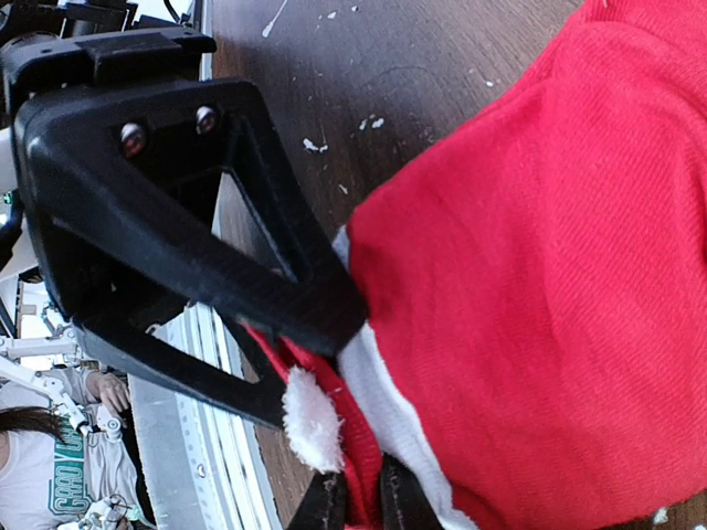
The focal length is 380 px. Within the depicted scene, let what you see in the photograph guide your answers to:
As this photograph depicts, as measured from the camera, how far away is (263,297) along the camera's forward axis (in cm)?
6.9

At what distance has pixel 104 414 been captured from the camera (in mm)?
752

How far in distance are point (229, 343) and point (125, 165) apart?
0.472 feet

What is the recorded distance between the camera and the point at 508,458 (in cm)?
6.1

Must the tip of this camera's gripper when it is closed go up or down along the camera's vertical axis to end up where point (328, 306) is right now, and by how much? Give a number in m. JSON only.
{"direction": "up", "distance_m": 0.046}

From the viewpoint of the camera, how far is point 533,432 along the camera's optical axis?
0.192 feet

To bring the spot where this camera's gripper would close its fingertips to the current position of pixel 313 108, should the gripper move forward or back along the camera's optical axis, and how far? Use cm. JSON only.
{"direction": "forward", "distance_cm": 4.4}

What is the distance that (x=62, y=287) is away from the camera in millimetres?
84

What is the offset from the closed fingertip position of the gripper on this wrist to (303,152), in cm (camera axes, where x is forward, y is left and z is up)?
(4.6, 2.3, 9.7)

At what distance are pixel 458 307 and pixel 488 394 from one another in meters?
0.018

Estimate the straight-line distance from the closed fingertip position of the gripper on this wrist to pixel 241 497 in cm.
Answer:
13.3

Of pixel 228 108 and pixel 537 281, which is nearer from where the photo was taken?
pixel 537 281

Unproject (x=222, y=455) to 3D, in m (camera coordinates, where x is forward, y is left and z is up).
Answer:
(0.196, 0.082, -0.117)

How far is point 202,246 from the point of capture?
0.217ft

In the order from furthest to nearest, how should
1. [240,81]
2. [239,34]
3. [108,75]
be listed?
[239,34] → [240,81] → [108,75]

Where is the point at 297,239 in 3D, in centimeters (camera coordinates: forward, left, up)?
(8.3, 1.4, 0.5)

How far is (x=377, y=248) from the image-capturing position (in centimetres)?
8.7

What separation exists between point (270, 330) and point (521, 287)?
0.159ft

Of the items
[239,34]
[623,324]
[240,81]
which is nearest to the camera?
[623,324]

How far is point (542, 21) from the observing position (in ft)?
0.219

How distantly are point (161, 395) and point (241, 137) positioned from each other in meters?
0.317

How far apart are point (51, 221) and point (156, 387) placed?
1.076ft

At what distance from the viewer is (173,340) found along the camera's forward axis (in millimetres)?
267

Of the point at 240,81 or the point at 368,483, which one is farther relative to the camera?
the point at 240,81

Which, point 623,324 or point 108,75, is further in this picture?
point 108,75

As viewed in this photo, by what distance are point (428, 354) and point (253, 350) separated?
67 mm

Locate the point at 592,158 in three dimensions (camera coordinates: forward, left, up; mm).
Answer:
(52, -39, 17)
